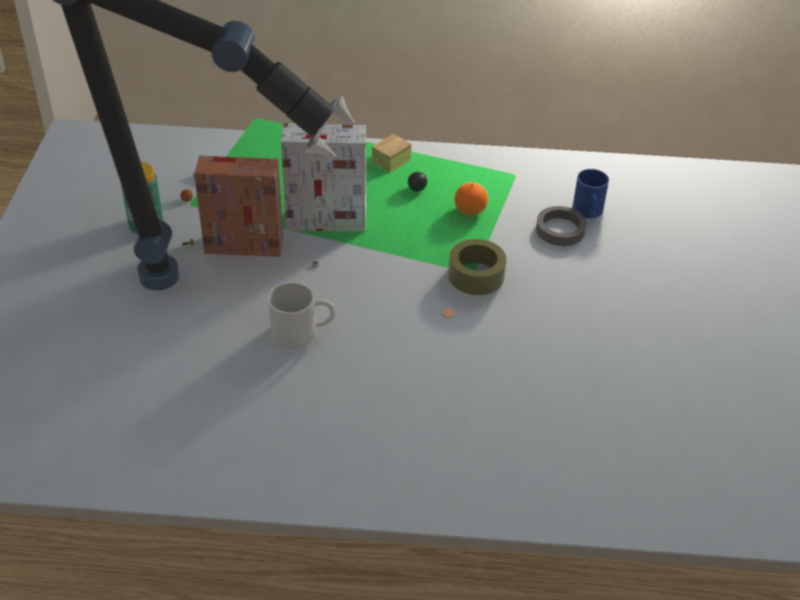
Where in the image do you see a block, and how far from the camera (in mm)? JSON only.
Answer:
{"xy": [391, 153], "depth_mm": 2396}

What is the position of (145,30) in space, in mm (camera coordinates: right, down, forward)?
(-625, -662, 2737)

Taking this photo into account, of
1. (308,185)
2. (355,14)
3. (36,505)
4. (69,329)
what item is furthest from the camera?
(355,14)

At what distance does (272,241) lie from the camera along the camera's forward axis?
2.181 meters

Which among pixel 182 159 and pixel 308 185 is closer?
pixel 308 185

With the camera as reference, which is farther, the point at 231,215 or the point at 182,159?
the point at 182,159

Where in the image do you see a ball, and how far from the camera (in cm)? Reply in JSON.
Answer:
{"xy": [417, 181], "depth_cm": 234.0}

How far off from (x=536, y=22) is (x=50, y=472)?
1540mm

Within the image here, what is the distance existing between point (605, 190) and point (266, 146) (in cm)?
75.3

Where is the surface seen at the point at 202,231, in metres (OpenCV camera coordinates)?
(-0.385, -0.133, 2.170)

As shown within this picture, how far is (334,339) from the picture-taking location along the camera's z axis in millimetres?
2047

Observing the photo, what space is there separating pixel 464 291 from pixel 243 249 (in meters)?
0.444

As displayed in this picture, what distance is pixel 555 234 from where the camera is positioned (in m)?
2.242

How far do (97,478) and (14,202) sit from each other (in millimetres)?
772

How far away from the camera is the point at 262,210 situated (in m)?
2.129

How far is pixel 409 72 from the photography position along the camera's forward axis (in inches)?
108.83

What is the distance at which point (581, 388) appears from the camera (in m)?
1.974

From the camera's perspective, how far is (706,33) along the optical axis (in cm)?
263.2

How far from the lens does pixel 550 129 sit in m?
2.849
